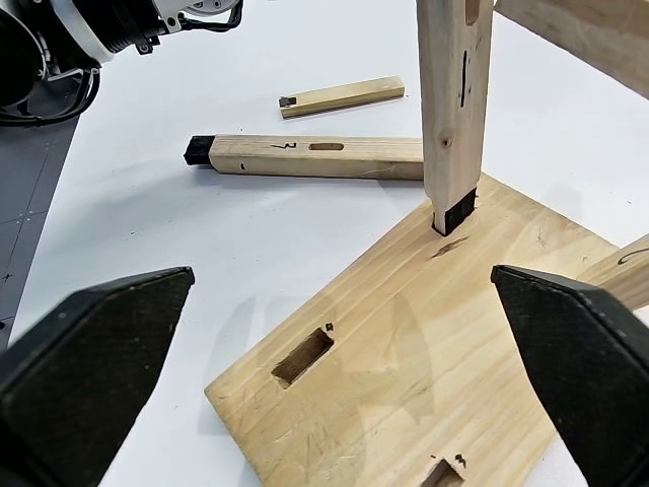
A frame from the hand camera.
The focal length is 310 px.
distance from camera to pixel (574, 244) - 19.6 cm.
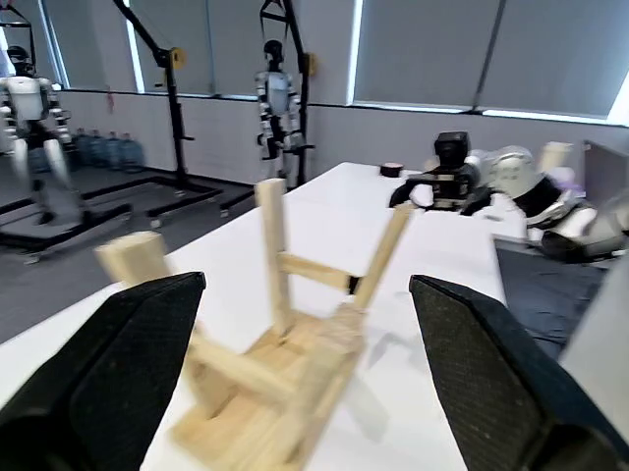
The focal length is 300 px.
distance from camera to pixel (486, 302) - 7.1 cm.
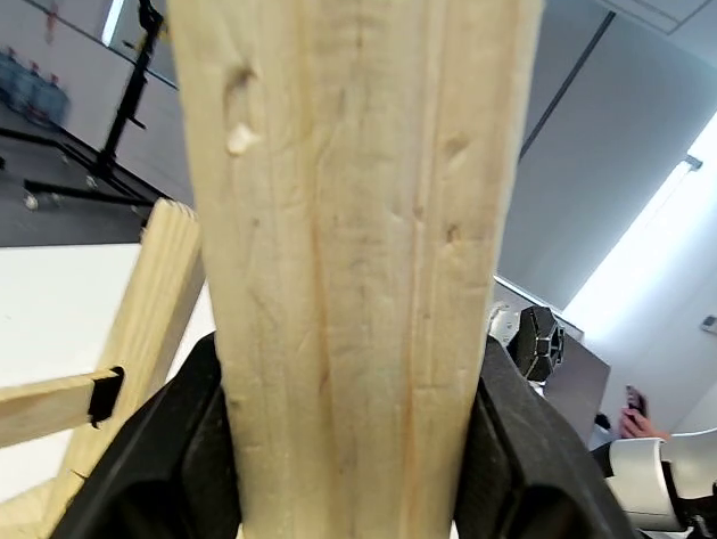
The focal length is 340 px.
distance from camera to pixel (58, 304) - 40.7 cm.
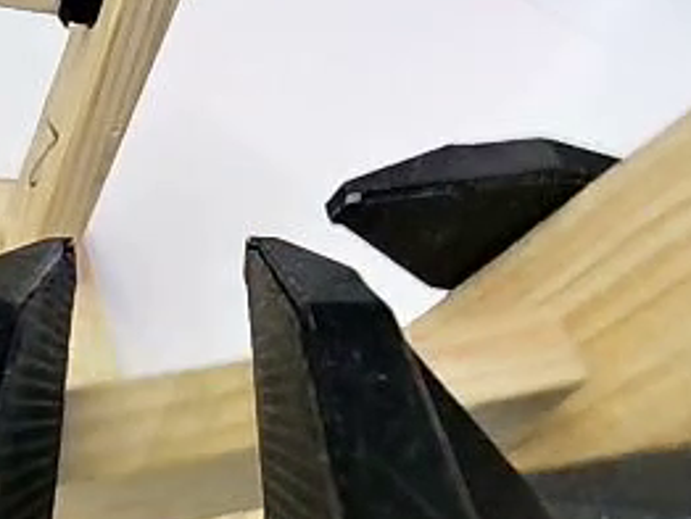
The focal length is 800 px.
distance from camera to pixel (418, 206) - 12.4 cm.
